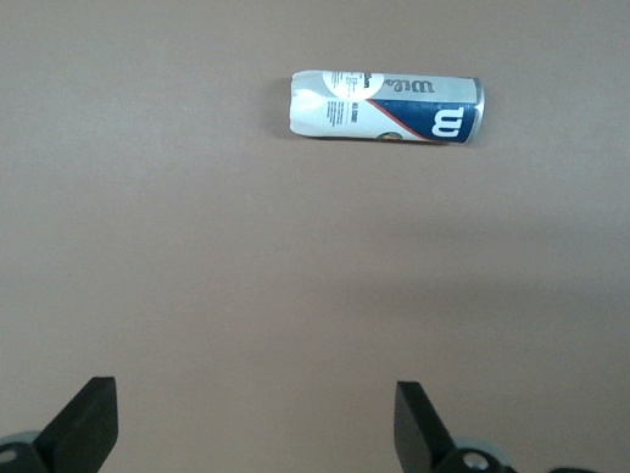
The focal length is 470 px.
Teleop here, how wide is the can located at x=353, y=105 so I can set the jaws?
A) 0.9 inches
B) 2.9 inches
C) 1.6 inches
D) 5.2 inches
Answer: B
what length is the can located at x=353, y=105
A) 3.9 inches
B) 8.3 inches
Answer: B
